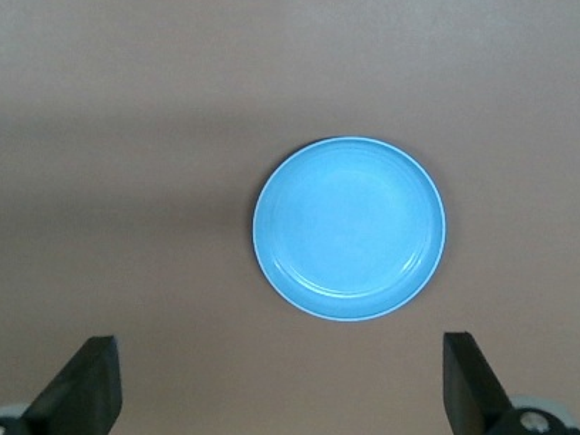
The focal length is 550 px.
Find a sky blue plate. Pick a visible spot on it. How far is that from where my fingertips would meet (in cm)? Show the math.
Where the fingertips would meet: pixel (282, 342), depth ≈ 16.4 cm
Sky blue plate: pixel (348, 221), depth ≈ 58.1 cm
Ahead = object depth − fingertip depth = 58.1 − 16.4 = 41.7 cm
Right of the fingertips ≈ 4.2 cm
Down from the fingertips ≈ 2.4 cm
Straight-line distance = √(ahead² + right² + down²) = √(41.7² + 4.2² + 2.4²) = 42.0 cm
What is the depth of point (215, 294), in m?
0.599
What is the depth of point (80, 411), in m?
0.124
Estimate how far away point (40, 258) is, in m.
0.592
